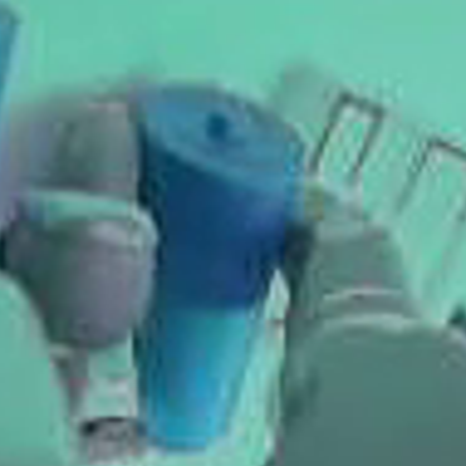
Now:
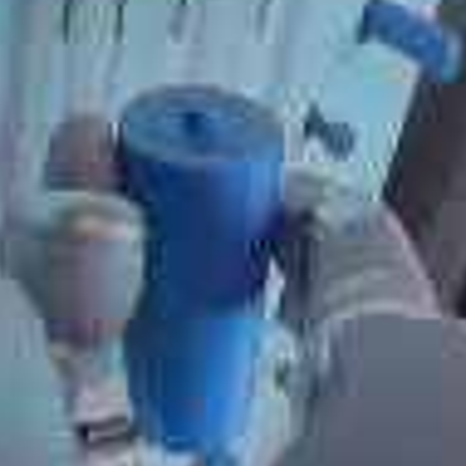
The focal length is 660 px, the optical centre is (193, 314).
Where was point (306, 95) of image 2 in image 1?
[462, 284]
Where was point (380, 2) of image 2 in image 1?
out of view
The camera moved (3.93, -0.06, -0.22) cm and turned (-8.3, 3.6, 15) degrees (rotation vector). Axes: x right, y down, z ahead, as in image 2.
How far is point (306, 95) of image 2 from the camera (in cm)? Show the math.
In image 1: (462, 284)
Lens distortion: too large to triangulate
Depth ~ 27.1 cm
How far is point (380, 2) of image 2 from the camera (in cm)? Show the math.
In image 1: out of view, so can't triangulate
Depth ~ 27.1 cm
